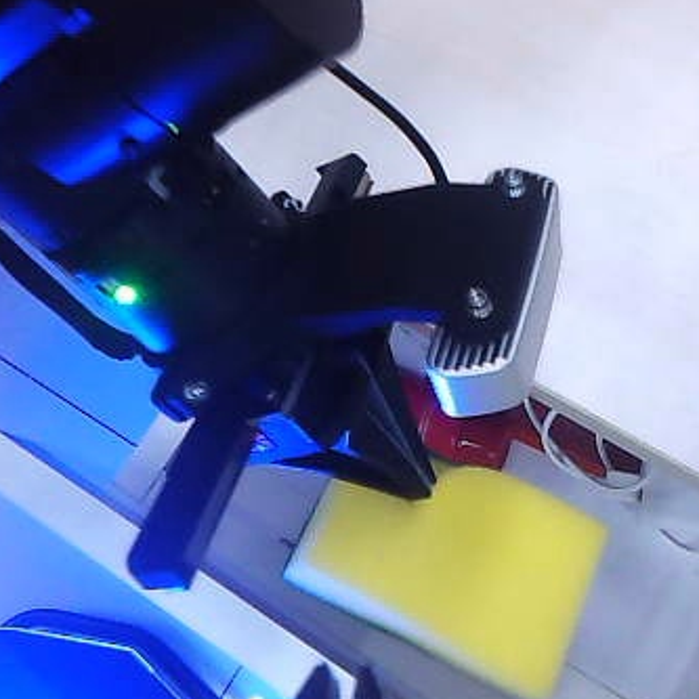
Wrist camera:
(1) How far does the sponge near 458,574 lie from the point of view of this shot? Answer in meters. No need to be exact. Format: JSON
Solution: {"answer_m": 0.34}
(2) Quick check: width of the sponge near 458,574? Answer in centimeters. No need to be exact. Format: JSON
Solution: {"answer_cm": 7}
